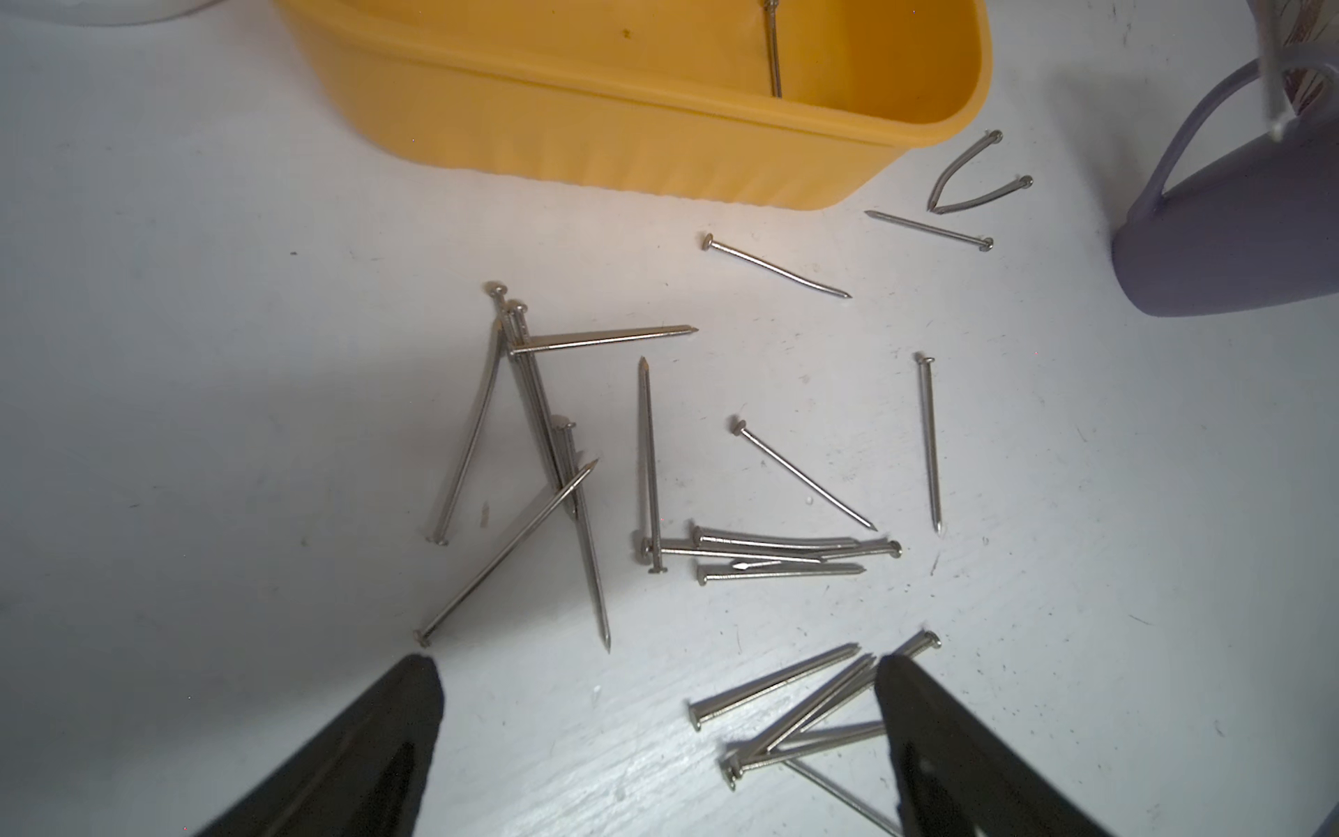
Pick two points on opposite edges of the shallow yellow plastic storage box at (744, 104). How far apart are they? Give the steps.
Actual size ~ 21.4 cm
Edge pixels: (337, 104), (981, 104)
Size in pixels = 981 - 337 = 644 px
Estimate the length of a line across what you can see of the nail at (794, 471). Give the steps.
Actual size ~ 6.5 cm
Edge pixels: (735, 424), (854, 519)
Size in pixels = sqrt((854 - 735)**2 + (519 - 424)**2) = 152 px
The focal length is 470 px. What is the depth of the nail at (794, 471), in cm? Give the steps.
Distance from the camera = focal length * actual size / size in pixels = 470 * 6.5 / 152 = 20.1 cm
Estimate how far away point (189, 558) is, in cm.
13.2
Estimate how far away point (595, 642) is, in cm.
16.0
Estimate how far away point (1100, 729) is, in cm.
21.8
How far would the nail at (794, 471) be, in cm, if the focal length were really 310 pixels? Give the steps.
Distance from the camera = focal length * actual size / size in pixels = 310 * 6.5 / 152 = 13.3 cm
